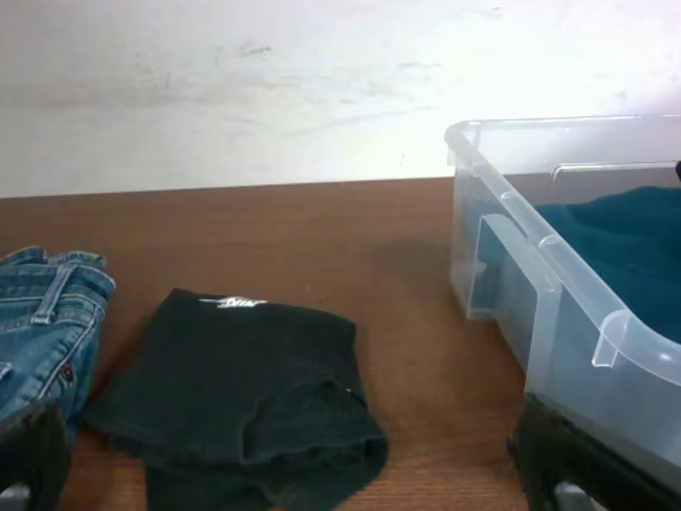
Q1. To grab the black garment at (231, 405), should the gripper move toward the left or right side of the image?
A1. left

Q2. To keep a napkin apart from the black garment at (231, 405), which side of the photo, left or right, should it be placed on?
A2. right

